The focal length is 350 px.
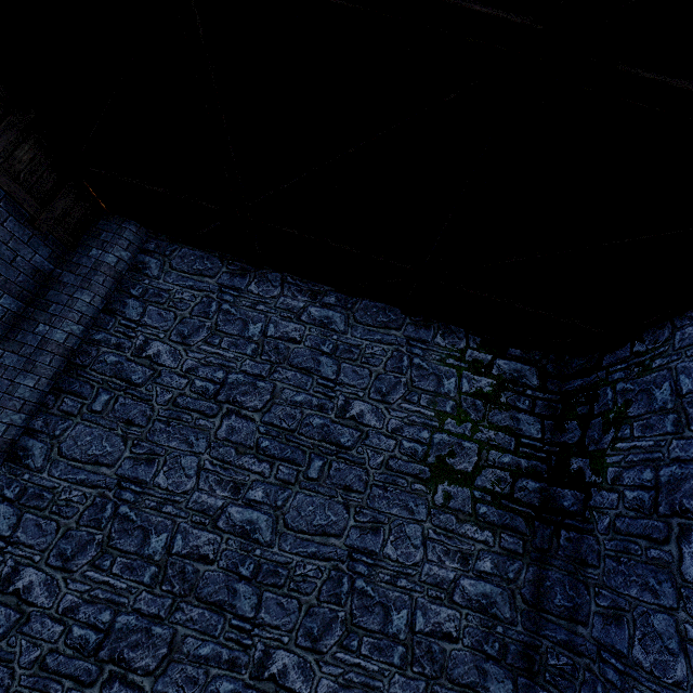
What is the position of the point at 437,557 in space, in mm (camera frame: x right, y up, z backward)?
(1337, -3077, -5062)

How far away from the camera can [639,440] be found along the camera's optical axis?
14.1 feet

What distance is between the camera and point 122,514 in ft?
16.2

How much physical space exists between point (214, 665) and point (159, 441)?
9.87 ft

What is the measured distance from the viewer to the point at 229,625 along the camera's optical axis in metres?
4.59

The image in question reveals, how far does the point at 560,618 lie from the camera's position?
453 cm

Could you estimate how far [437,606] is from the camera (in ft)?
15.9

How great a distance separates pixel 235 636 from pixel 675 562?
5135mm

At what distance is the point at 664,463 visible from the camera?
3.90 metres

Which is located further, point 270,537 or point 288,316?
point 288,316

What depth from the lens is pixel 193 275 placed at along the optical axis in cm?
633

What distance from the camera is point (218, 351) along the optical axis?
19.3 feet

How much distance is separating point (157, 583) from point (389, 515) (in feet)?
10.8

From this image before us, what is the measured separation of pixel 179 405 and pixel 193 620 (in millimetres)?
2913

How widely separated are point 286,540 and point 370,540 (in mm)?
1224

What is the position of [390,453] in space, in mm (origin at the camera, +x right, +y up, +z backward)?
(698, -1698, -5516)

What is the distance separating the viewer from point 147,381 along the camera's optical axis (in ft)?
18.4

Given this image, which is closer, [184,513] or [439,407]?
[184,513]

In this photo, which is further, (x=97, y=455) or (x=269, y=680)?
(x=97, y=455)

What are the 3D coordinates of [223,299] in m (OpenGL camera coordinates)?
(-2.20, 0.84, -6.21)

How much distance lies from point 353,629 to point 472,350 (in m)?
4.62
